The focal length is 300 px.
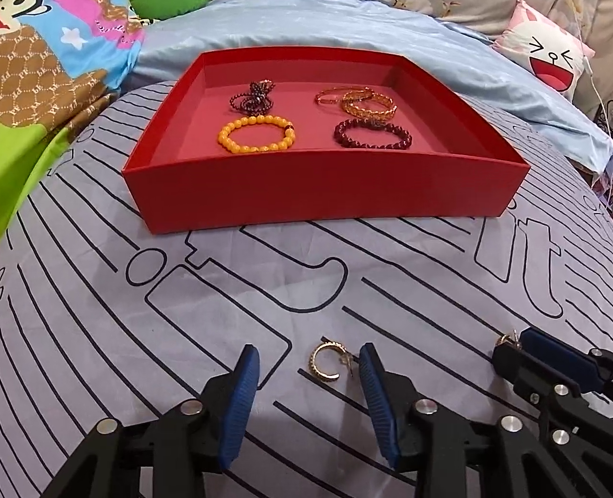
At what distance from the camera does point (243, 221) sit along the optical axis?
0.163m

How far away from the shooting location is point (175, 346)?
122 mm

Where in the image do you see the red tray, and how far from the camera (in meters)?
(321, 188), 0.150 meters

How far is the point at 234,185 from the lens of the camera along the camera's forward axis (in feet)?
0.464

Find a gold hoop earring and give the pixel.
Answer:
(325, 364)

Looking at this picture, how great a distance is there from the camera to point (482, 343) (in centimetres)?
13.0

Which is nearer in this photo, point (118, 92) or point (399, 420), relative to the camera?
point (399, 420)

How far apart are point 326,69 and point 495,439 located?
365 millimetres

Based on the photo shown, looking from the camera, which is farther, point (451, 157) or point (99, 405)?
point (451, 157)

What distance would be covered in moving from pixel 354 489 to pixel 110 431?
93 mm

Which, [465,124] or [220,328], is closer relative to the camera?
[220,328]

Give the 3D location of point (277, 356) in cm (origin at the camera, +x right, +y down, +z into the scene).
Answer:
(-1.3, 4.7, 12.3)

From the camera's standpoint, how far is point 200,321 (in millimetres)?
131

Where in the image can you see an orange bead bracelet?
(256,134)

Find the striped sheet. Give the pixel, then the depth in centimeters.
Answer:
(259, 298), 14.0 centimeters

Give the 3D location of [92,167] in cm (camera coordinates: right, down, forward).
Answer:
(-19.1, -7.8, 20.7)

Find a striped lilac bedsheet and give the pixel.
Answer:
(211,308)

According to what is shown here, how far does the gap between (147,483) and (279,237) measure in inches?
5.62

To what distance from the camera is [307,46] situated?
0.923 ft

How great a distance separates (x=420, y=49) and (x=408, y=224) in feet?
1.482

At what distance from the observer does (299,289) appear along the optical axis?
0.474 ft

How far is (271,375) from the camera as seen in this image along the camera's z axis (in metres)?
0.118
